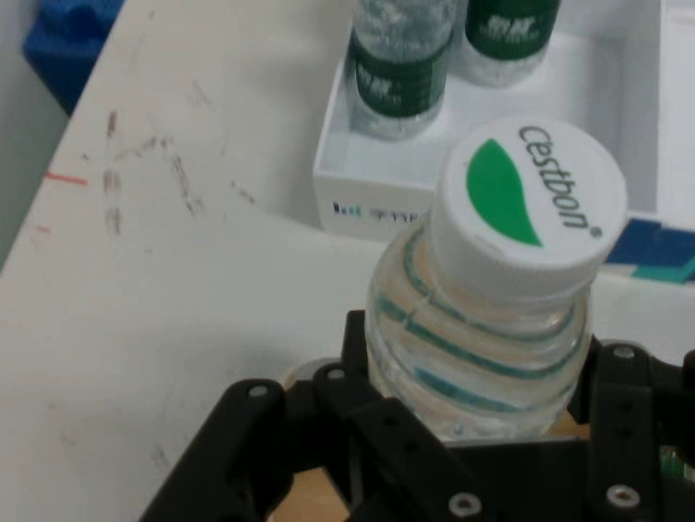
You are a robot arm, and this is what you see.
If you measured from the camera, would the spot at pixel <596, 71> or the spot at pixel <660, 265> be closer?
spot at pixel <660, 265>
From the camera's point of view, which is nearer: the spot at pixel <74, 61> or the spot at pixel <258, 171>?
spot at pixel <258, 171>
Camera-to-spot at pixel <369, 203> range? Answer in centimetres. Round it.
40
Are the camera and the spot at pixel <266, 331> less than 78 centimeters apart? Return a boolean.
true
